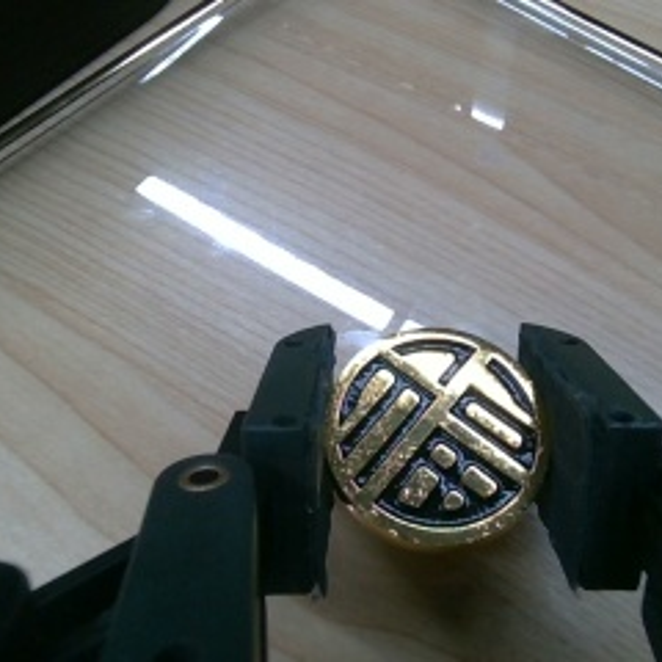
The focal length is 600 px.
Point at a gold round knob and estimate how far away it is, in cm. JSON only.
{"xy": [437, 456], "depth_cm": 8.5}
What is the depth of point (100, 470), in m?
0.114
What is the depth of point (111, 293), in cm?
13.2
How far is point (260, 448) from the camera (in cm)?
7.1
